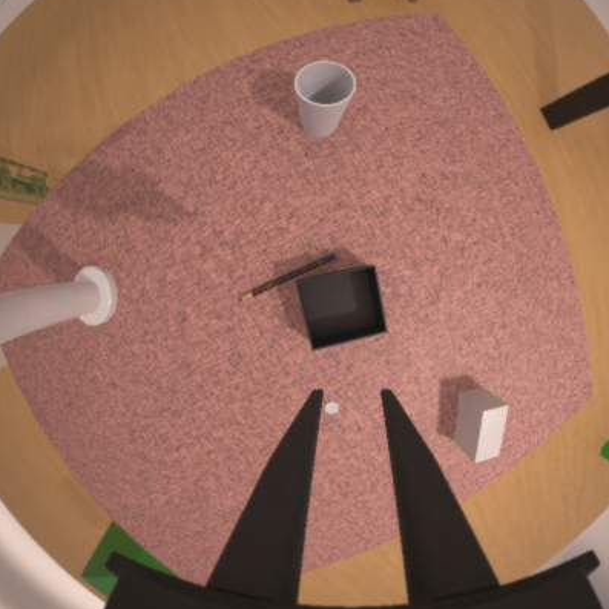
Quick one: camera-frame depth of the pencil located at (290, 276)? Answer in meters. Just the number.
0.384
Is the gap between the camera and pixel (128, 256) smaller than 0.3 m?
no
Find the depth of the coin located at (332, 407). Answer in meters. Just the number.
0.413
